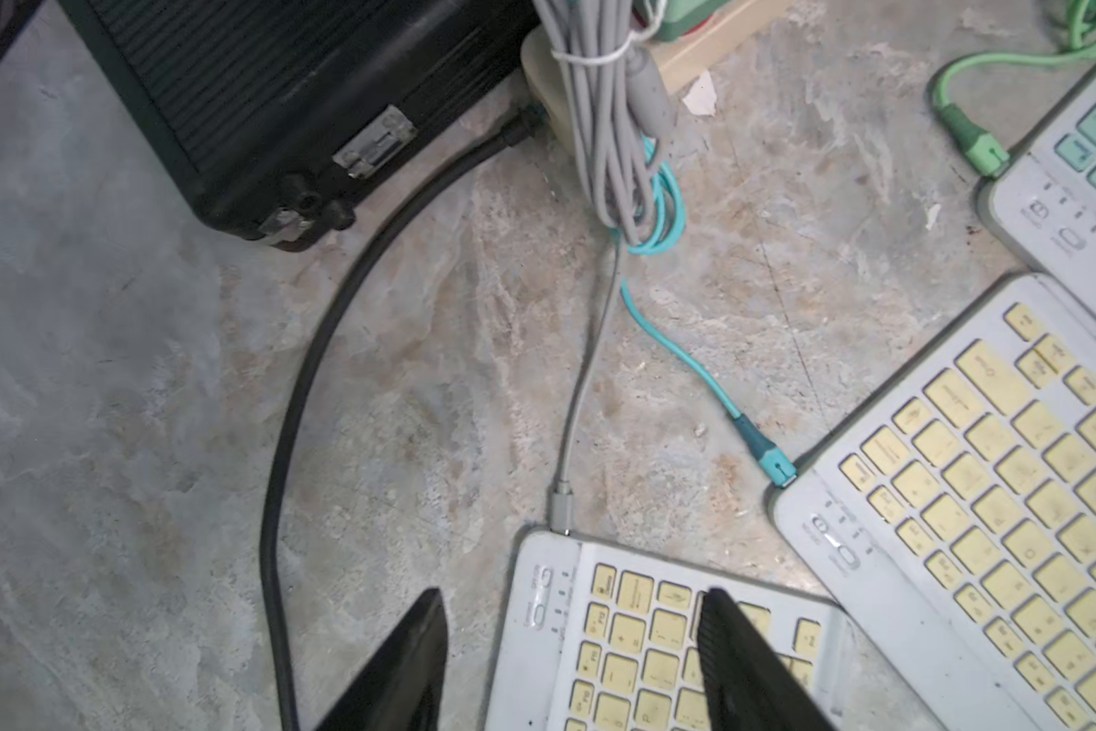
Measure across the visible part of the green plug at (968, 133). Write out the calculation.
Real span ~ 3.5 cm
Opposite edges: (945, 106), (1001, 172)
Span in pixels = sqrt((1001 - 945)**2 + (172 - 106)**2) = 87 px
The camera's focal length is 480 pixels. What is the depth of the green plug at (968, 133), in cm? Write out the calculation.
Depth = focal length * real span / span in pixels = 480 * 3.5 / 87 = 19.3 cm
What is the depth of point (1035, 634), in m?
0.195
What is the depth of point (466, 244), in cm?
22.9
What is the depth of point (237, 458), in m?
0.241
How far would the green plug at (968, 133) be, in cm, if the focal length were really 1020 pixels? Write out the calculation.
Depth = focal length * real span / span in pixels = 1020 * 3.5 / 87 = 41.0 cm
